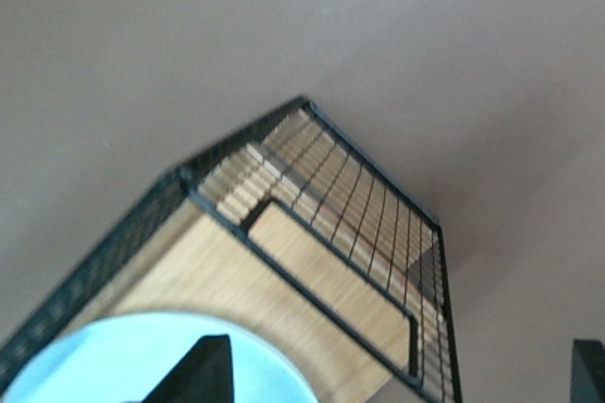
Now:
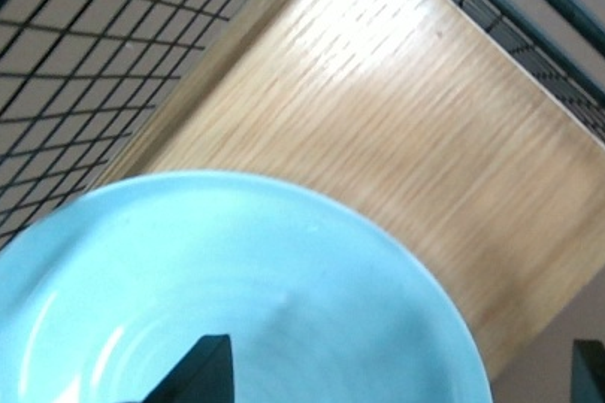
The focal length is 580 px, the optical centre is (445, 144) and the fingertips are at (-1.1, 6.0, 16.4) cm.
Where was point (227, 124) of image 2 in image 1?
[174, 274]
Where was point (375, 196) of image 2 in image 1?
[267, 318]
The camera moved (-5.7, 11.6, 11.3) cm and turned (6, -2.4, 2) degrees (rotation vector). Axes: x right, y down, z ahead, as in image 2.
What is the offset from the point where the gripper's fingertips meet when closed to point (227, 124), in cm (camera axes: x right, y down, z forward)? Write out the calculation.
In image 1: (174, 274)
Lens distortion: small
Without the rotation = (174, 274) rotated by (-6, 2.4, -2) degrees = (201, 346)
Shift in y = 346 − 124 = 222 px
Pixels from centre = 346 − 144 = 202 px
Depth = (focal length × move down − pixels from centre × move ahead) / shift = (580 × 11.6 − 202 × 11.3) / 222 = (6728 − 2282.6) / 222 = 4445.4 / 222 = 20.0 cm
Right of the camera = (x − centre x) × depth / focal length = (227 − 445) × 20.0 / 580 = -7.5 cm
Down from the camera = (y − centre y) × depth / focal length = (124 − 144) × 20.0 / 580 = -0.7 cm
From the fingertips = (right, down, depth) − fingertips = (-7.5, -0.7, 20.0) − (-1.1, 6.0, 16.4) = (-6.4, -6.7, 3.6) cm
Between the fingers? no
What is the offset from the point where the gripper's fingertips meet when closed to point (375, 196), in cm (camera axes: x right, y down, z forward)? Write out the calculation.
In image 1: (267, 318)
Lens distortion: small
Without the rotation = (267, 318) rotated by (-6, 2.4, -2) degrees = (294, 390)
Shift in y = 390 − 196 = 194 px
Pixels from centre = 390 − 144 = 246 px
Depth = (focal length × move down − pixels from centre × move ahead) / shift = (580 × 11.6 − 246 × 11.3) / 194 = (6728 − 2779.8) / 194 = 3948.2 / 194 = 20.4 cm
Right of the camera = (x − centre x) × depth / focal length = (375 − 445) × 20.4 / 580 = -2.5 cm
Down from the camera = (y − centre y) × depth / focal length = (196 − 144) × 20.4 / 580 = 1.8 cm
From the fingertips = (right, down, depth) − fingertips = (-2.5, 1.8, 20.4) − (-1.1, 6.0, 16.4) = (-1.4, -4.2, 4.0) cm
Between the fingers? no
